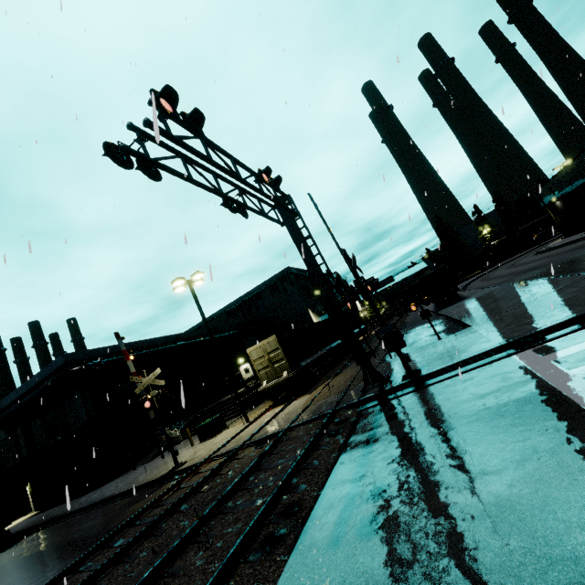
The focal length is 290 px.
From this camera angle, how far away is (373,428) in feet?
26.4

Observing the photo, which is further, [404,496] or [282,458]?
[282,458]

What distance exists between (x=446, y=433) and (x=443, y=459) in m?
0.92

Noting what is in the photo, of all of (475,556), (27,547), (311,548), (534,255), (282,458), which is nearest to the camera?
(475,556)

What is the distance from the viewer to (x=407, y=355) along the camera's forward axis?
10133 millimetres

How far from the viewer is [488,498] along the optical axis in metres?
3.81

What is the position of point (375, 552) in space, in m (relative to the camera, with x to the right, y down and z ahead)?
(1.09, 3.42, 3.84)

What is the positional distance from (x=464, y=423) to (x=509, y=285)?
1978 centimetres

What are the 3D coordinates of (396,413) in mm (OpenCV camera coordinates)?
(2940, 3432, 8289)

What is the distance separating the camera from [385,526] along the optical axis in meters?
4.20

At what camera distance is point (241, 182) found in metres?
8.85

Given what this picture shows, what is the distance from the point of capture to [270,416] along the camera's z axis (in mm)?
16250

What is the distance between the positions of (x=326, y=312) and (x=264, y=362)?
38.6 meters

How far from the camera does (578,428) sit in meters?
4.27

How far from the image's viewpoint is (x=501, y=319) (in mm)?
12070

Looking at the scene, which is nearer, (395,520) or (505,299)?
(395,520)

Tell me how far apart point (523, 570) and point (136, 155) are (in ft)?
28.4

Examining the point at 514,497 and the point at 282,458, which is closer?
the point at 514,497

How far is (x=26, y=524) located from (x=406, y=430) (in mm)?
30045

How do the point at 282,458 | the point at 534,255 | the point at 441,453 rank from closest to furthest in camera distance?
the point at 441,453 → the point at 282,458 → the point at 534,255

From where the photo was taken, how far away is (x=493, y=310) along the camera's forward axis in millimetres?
14875

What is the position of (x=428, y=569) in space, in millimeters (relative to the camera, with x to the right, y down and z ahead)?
(1508, 3082, 3250)

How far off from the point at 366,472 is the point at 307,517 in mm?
1439
